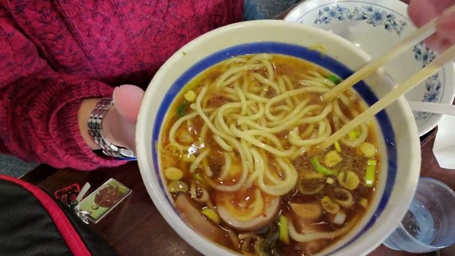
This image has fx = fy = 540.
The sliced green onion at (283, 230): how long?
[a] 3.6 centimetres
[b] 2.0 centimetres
[b] 2.0 centimetres
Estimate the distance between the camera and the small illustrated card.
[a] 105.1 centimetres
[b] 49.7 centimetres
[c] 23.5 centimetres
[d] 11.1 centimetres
[b] 49.7 centimetres
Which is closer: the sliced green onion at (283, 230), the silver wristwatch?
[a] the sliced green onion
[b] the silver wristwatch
[a] the sliced green onion
